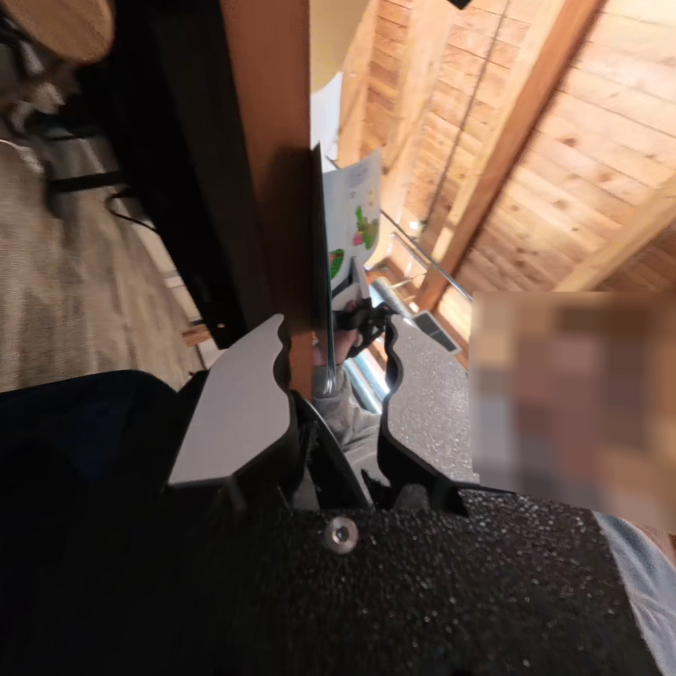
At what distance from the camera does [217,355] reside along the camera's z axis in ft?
16.265

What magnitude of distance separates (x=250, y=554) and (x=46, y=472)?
0.360 metres

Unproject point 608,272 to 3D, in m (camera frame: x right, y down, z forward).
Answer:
(2.036, -0.494, 2.134)

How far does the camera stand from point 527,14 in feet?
6.922

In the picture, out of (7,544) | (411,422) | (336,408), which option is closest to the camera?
(411,422)

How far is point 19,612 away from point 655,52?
10.444ft

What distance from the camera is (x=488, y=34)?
238.1 cm

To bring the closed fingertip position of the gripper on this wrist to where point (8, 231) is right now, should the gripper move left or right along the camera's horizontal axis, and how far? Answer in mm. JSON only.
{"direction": "left", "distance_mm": 1324}

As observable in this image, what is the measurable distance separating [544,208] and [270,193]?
3163mm

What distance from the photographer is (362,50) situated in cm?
347.0

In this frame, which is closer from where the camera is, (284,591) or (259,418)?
(284,591)

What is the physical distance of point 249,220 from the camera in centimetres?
16.2

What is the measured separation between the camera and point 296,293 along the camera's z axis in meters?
0.201

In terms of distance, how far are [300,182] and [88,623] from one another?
0.160 metres

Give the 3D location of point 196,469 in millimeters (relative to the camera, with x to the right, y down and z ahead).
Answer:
(-32, 29, 63)

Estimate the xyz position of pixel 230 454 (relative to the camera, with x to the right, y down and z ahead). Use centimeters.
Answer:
(-2.5, 2.7, 6.7)

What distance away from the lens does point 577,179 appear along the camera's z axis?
7.244ft

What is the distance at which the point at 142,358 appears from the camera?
2.100 m

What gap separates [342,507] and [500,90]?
347.9cm

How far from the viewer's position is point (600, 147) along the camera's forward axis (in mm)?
2028

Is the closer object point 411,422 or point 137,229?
point 411,422

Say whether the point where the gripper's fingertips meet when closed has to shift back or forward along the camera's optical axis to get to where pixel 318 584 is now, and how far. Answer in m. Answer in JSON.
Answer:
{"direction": "back", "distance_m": 0.100}

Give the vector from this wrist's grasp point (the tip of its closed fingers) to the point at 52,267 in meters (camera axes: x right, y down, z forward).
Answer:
(-1.376, -0.331, 1.223)

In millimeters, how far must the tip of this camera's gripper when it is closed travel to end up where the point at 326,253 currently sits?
45

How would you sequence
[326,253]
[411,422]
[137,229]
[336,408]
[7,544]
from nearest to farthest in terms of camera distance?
[411,422], [326,253], [7,544], [336,408], [137,229]

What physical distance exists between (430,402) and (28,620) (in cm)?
33.2
